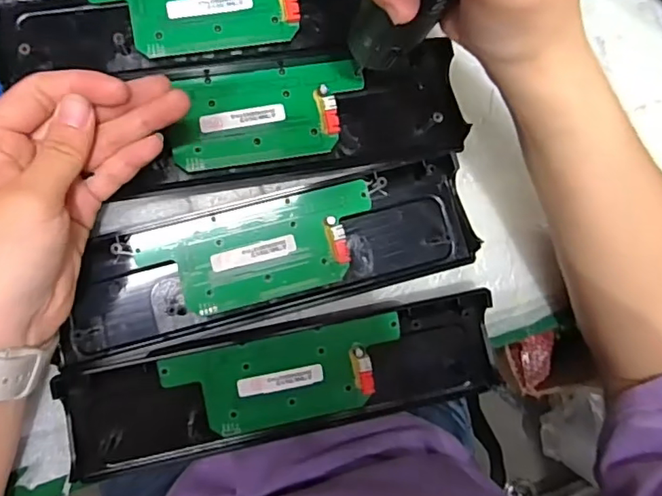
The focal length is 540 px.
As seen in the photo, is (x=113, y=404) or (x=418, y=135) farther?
(x=418, y=135)

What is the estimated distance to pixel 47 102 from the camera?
0.233 metres

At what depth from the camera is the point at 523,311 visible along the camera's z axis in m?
0.352

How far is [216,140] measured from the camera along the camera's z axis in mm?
302

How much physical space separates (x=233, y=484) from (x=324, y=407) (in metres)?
0.132

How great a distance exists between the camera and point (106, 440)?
303 millimetres

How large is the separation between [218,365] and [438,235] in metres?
0.150

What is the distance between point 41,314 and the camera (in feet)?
0.770

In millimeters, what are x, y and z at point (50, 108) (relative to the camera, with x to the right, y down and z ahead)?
(-128, -63, 234)

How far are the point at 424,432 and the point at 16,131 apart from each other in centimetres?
37.5

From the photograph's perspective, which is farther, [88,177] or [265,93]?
[265,93]

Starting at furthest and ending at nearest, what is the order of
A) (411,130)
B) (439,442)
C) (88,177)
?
(439,442) → (411,130) → (88,177)

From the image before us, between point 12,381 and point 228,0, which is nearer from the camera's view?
point 12,381

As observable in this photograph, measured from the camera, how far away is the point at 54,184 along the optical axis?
0.220 metres

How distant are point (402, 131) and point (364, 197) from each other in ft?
0.158

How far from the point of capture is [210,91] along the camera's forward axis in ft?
0.995

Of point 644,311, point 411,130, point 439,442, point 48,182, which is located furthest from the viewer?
point 439,442

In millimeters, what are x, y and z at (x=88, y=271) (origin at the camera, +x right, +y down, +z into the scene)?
(-139, 13, 303)

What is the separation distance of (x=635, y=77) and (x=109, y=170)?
329mm

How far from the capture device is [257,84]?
0.310 m

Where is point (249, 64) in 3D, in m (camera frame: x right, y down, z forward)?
(-0.048, -0.109, 0.312)

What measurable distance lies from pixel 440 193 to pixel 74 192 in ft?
0.680

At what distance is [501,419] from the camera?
1.213 metres
